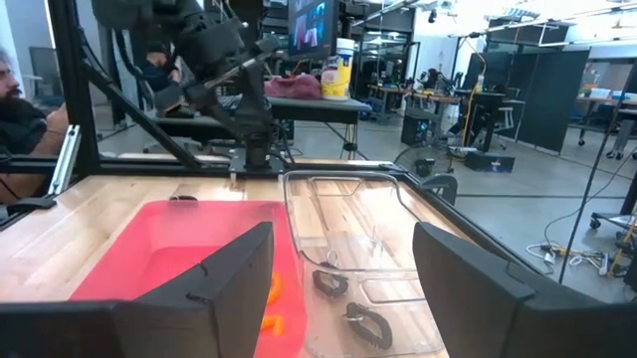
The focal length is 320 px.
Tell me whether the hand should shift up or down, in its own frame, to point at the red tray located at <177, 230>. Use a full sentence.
In the gripper frame, the vertical direction toward the red tray located at <177, 230> is down.
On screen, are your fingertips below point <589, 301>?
No.
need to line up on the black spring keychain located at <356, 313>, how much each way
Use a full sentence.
For a straight-on approach to the black spring keychain located at <356, 313>, shift the end effector 3.6 centimeters to the right and 21.0 centimeters down.
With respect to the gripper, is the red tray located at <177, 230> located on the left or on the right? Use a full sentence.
To reach the red tray located at <177, 230>, the hand has to go left.
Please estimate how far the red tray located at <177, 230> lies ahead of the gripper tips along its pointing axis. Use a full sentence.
The red tray located at <177, 230> lies ahead of the gripper tips, along the gripper axis, by 29.5 centimeters.
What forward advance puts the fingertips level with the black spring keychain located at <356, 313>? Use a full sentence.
Looking down the gripper's axis, the fingertips are behind the black spring keychain located at <356, 313> by 18.8 centimeters.
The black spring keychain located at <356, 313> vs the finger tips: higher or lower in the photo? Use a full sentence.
In the photo, the black spring keychain located at <356, 313> appears lower than the finger tips.
